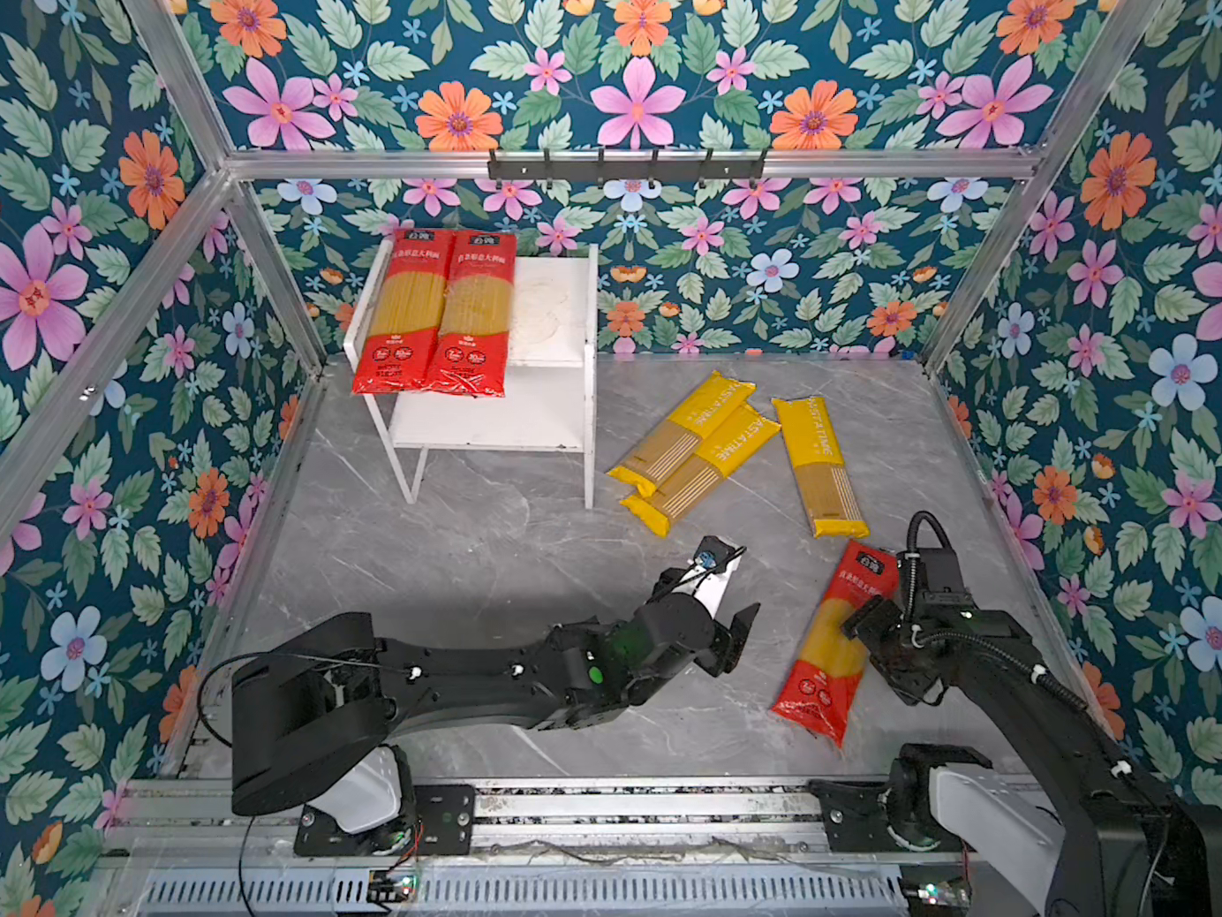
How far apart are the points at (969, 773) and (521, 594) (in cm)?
57.5
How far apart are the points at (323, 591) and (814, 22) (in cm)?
101.9
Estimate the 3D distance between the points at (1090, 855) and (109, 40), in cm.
119.4
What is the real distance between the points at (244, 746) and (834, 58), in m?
0.976
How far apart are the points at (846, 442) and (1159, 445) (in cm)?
41.3
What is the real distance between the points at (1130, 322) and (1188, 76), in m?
0.280
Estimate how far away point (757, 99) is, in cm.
88.9
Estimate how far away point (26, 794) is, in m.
0.655
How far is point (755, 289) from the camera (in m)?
1.150
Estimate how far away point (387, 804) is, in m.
0.617
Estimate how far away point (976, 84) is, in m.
0.873
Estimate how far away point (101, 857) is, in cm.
74.6
